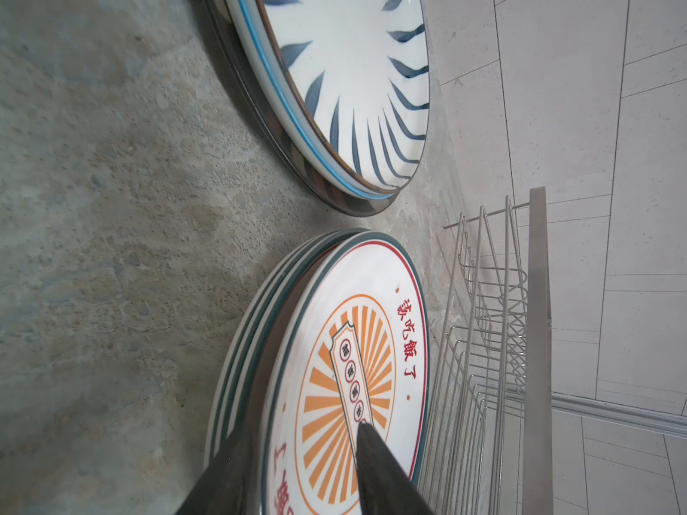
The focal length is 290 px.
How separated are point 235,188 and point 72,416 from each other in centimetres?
10.5

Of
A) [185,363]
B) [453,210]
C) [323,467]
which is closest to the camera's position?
[185,363]

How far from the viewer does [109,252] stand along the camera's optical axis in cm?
9.2

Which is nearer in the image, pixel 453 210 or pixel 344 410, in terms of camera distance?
pixel 344 410

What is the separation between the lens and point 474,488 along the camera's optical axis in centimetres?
54.5

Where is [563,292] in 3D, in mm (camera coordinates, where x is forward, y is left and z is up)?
(653, -441, -69)

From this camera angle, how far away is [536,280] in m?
0.292

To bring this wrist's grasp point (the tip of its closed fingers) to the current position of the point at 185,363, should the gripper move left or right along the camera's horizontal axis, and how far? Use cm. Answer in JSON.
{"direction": "left", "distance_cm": 5.3}

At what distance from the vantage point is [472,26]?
1.464 feet

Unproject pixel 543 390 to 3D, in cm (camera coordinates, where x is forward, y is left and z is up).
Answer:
(23.9, -15.0, -9.6)

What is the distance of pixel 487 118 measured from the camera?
50.8 cm

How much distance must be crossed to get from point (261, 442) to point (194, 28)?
0.163 m

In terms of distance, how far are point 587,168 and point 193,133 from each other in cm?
58.4

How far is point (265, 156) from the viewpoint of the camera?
6.23 inches

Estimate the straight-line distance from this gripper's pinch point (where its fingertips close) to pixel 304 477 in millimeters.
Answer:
58

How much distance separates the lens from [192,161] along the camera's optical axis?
12.0 centimetres

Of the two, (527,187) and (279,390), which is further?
(527,187)

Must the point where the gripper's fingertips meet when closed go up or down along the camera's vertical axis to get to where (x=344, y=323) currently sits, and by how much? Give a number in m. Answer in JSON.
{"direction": "up", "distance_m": 0.021}

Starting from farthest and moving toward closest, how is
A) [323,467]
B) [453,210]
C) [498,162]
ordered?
[498,162], [453,210], [323,467]

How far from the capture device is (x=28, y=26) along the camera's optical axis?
3.11 inches

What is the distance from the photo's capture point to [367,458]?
0.077m

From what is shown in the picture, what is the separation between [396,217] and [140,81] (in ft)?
0.799

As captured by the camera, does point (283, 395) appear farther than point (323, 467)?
No

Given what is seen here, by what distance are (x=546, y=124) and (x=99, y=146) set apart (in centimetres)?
57.1

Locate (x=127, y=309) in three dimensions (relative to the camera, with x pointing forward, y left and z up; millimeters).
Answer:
(95, 80, -18)

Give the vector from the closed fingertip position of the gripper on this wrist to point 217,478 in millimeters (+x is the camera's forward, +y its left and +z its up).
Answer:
(-29, 15, 8)

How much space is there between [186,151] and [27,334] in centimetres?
8.3
